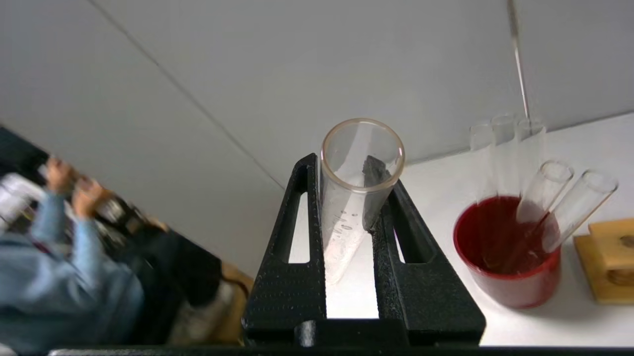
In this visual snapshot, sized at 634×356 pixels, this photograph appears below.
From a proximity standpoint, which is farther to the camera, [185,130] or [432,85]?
[185,130]

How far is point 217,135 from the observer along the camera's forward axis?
539mm

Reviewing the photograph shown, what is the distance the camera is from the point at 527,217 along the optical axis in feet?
0.91

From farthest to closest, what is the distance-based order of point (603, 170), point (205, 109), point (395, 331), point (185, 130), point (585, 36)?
1. point (185, 130)
2. point (205, 109)
3. point (603, 170)
4. point (585, 36)
5. point (395, 331)

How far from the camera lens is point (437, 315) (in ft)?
0.22

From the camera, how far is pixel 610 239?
23.8cm

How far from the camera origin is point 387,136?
9.4 cm

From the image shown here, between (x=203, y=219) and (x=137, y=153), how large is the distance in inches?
10.01

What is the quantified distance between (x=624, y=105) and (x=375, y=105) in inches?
11.51

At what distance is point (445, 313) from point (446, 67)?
36.7 cm

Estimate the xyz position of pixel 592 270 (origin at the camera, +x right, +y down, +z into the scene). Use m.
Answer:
(0.256, 0.088, 0.291)

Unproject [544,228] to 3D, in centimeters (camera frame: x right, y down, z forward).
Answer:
(19.1, 4.4, 26.2)

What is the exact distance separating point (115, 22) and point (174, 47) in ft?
0.25

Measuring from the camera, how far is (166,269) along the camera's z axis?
4.163 ft

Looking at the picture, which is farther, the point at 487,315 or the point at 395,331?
the point at 487,315

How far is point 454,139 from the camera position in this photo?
1.519 feet

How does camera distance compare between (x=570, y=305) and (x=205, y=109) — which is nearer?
(x=570, y=305)

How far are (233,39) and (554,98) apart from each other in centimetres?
39.6

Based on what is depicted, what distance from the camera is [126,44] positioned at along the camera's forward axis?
16.58 inches

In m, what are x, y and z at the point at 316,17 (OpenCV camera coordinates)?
(0.003, -0.176, 0.353)

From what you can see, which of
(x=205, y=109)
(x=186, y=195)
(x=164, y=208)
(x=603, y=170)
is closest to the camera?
(x=603, y=170)

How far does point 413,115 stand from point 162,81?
36.2cm

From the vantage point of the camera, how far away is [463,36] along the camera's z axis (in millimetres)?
343
